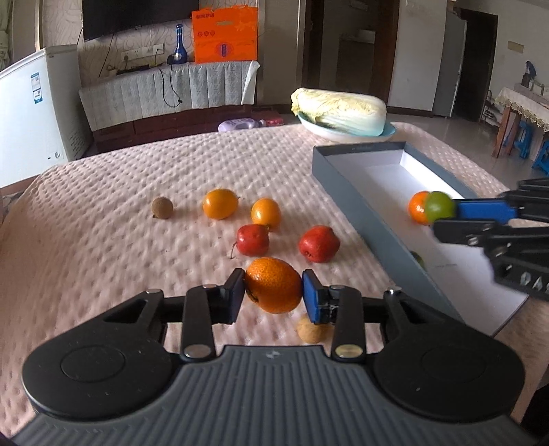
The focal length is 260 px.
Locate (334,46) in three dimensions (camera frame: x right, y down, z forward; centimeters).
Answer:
(82.0, -231.4, 290.1)

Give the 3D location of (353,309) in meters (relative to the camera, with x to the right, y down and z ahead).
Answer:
(0.029, 0.034, 0.085)

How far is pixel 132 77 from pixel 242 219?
1573 mm

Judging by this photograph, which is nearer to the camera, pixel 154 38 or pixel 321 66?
pixel 154 38

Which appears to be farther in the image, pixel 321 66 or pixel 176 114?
pixel 321 66

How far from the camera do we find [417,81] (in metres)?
2.275

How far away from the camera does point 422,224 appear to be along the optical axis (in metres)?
0.268

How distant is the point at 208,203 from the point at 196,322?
19.8 centimetres

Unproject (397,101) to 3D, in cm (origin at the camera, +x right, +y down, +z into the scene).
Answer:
(136.2, -125.3, 239.2)

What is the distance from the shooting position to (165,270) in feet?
0.709

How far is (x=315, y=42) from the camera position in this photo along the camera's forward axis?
2795 millimetres

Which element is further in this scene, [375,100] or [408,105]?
[408,105]

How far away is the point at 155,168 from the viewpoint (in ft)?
1.195

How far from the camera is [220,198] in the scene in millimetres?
264

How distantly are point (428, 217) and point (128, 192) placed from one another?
0.348 m

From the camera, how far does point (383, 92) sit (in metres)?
2.340

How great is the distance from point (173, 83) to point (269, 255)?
1571 mm

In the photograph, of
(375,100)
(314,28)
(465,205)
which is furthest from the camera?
(314,28)

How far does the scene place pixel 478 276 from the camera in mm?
207

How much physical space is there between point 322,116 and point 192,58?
160.1cm

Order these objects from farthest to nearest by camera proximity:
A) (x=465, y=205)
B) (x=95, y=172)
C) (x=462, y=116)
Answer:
(x=462, y=116)
(x=95, y=172)
(x=465, y=205)

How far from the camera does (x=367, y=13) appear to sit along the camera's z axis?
2598 mm

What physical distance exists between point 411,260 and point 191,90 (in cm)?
165.3
